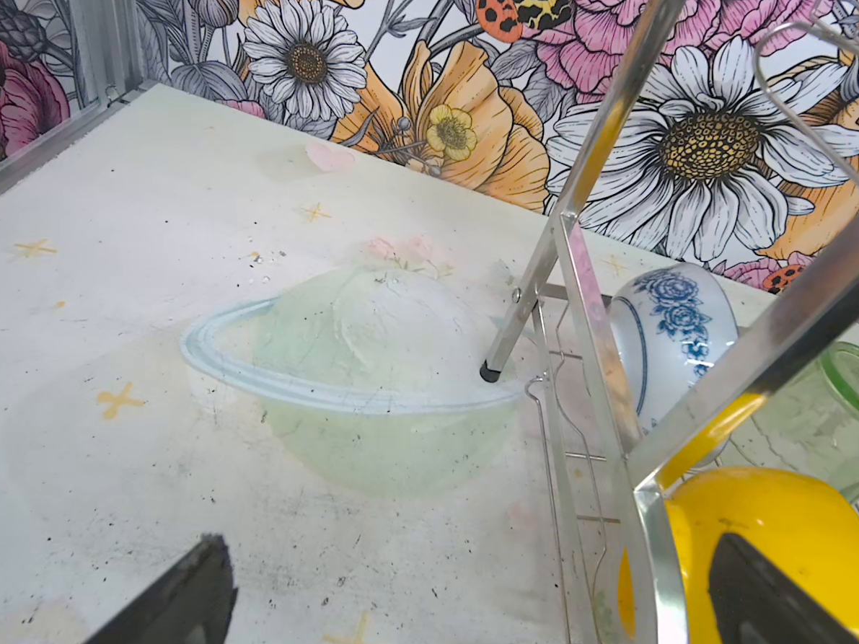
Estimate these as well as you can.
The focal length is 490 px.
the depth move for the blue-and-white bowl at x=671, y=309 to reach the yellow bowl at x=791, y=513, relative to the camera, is closer
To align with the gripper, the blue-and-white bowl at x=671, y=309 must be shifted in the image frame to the left.
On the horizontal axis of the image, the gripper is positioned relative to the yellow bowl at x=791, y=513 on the left.
